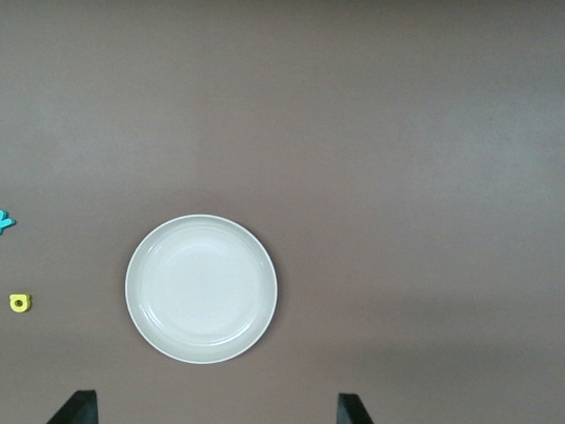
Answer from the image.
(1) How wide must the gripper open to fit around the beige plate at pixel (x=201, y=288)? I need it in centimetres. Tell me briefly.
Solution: The width of the beige plate at pixel (x=201, y=288) is 20.1 centimetres.
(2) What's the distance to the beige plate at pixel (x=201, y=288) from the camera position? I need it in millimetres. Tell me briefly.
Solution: The beige plate at pixel (x=201, y=288) appears at a camera distance of 552 millimetres.
